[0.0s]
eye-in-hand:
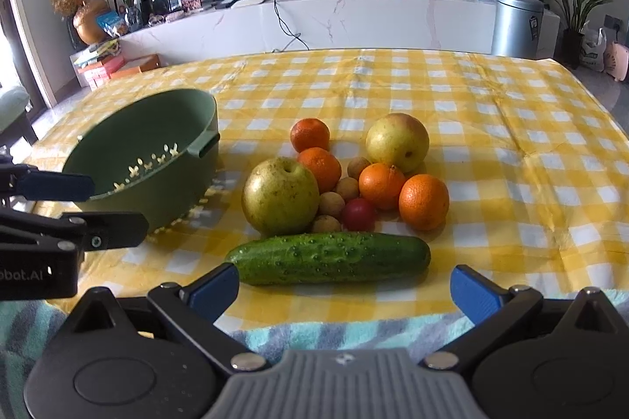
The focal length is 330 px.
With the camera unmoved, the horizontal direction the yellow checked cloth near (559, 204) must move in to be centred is left.
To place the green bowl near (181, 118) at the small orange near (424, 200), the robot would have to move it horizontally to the right in the image.
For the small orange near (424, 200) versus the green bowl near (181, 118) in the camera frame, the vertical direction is down.
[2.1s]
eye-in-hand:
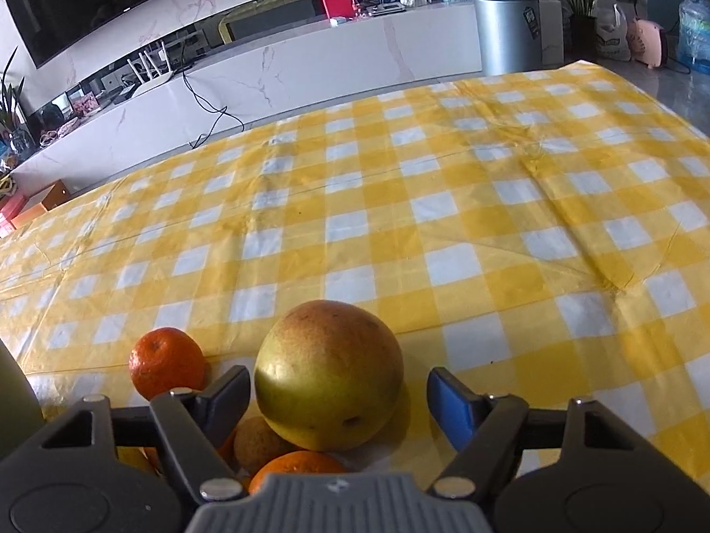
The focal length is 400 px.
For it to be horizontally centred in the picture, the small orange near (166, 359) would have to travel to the right.
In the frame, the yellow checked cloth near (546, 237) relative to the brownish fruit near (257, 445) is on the right.
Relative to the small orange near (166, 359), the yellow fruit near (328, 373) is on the right in the image.
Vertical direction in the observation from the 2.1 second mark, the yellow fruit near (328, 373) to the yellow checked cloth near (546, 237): up.
